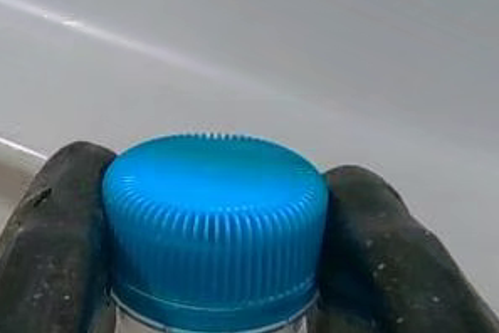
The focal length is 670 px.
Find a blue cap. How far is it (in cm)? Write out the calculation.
Position in the image: (214, 226)
Edges: (111, 237), (321, 237)
Size in pixels = 321 - 111 = 210 px
Physical size ≈ 2.6 cm
Depth = focal length × physical size / size in pixels = 670 × 2.6 / 210 = 8.3 cm
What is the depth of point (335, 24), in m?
0.19
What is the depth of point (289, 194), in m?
0.08
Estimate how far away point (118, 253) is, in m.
0.08
